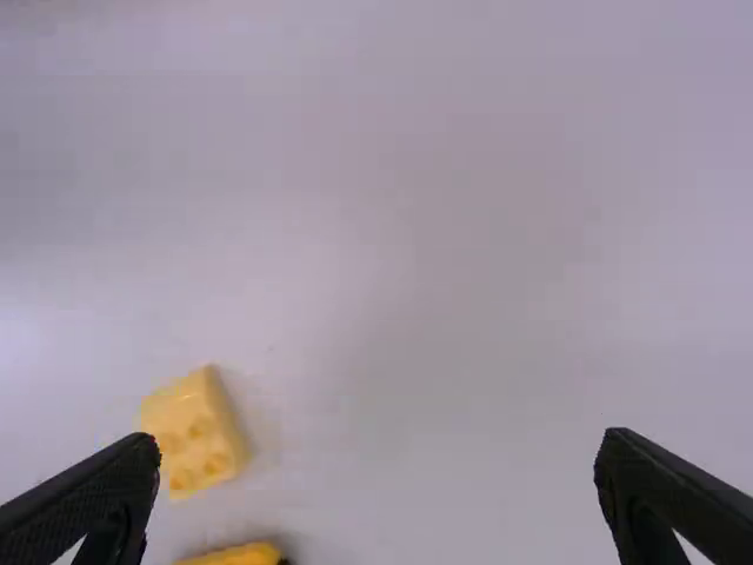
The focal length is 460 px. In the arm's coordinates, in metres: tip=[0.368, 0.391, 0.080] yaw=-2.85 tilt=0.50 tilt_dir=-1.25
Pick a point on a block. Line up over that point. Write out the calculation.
Block: pixel (190, 418)
Spot straight below the gripper: (386, 378)
Gap right in the image ≈ -0.080 m
Gap up in the image ≈ -0.013 m
Image right, in the arm's axes = (cos(yaw), sin(yaw)) = (cos(-2.85), sin(-2.85)) = (-0.958, -0.287)
Image up, in the arm's axes = (-sin(yaw), cos(yaw)) = (0.287, -0.958)
Move = gap right × image right + gap up × image up = -0.080 × (-0.958, -0.287) + (-0.013) × (0.287, -0.958) = (0.073, 0.035) m
Goal = tip + move = (0.368, 0.391) + (0.073, 0.035) = (0.441, 0.426) m
Length of the move = √(0.073² + 0.035²) = 0.081 m
Already lined up (within 0.02 m)? 0.081 ≥ 0.02, so no
